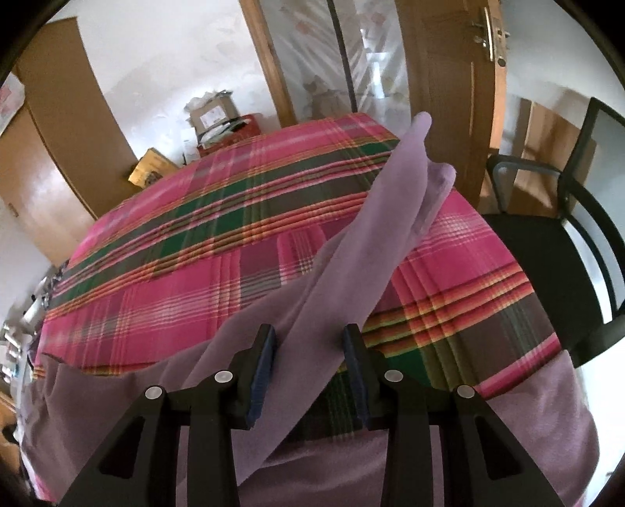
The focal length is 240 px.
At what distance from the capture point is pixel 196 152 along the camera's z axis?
3.461 feet

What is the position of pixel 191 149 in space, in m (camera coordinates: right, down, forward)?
(-0.627, -0.625, 1.038)

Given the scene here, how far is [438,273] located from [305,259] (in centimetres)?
10.3

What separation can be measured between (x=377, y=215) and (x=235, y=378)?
12.1cm

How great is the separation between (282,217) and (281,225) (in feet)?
0.039

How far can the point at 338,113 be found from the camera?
134.5 centimetres

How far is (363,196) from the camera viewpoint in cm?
22.6

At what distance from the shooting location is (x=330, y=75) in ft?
3.710

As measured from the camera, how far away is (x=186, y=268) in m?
0.223

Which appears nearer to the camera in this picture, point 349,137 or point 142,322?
point 142,322

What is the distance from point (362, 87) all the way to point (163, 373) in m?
1.682

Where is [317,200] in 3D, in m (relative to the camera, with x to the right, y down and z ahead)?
(0.005, -0.070, 0.240)

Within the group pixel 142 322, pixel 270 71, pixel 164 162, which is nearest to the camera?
pixel 142 322

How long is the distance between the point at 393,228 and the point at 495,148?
0.695 meters

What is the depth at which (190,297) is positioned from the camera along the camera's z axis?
19.8 cm

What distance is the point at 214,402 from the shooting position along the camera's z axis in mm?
63

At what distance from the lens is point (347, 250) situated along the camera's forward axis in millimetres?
135

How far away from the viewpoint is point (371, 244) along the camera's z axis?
0.455 ft

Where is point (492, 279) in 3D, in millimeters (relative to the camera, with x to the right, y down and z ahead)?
(132, 8, 141)

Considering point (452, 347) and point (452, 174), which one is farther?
point (452, 174)

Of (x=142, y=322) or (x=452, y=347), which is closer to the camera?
(x=452, y=347)

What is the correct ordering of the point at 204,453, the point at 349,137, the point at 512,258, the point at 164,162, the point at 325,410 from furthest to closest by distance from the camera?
the point at 164,162 → the point at 349,137 → the point at 512,258 → the point at 325,410 → the point at 204,453
